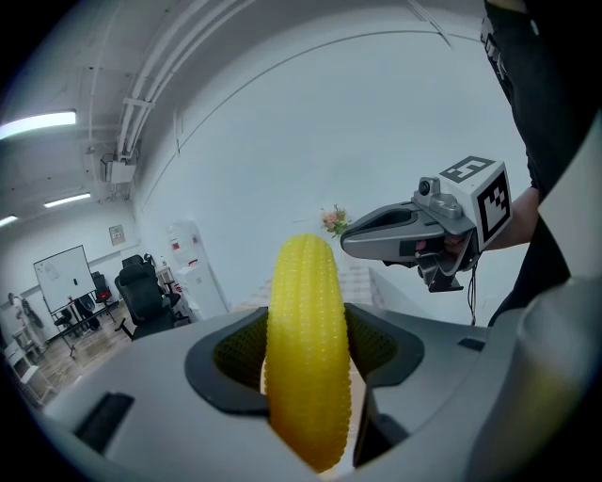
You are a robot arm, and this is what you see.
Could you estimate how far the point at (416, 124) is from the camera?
About 46.0 cm.
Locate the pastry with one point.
The camera can't see the pastry from here.
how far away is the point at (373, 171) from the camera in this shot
The depth is 60.5 cm.
